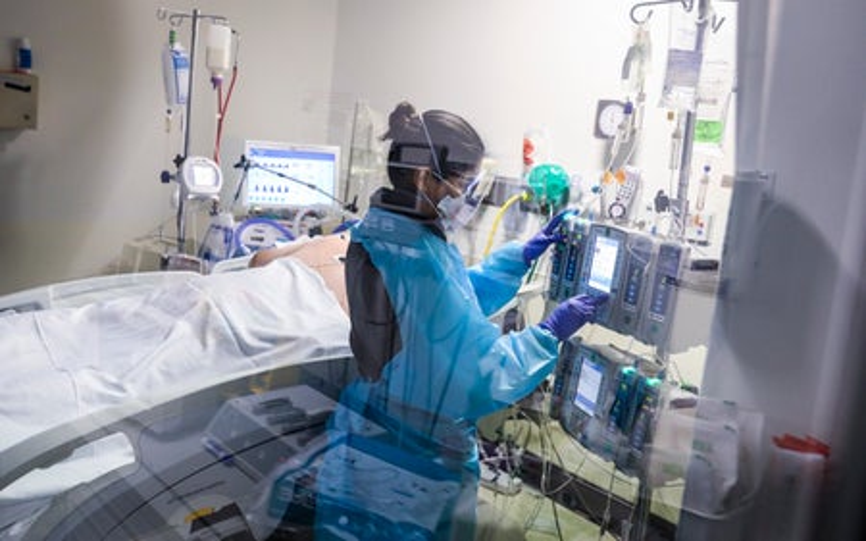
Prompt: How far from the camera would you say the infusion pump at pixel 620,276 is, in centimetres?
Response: ~210.2 cm.

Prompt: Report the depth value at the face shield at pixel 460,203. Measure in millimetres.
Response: ~2064 mm.

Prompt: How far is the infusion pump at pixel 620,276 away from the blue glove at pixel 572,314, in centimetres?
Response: ~18.6 cm.

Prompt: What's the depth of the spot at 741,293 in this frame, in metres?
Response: ~1.275 m.

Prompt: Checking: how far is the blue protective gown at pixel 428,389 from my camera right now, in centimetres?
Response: ~208.9 cm.

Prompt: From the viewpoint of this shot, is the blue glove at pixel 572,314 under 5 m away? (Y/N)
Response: Y.

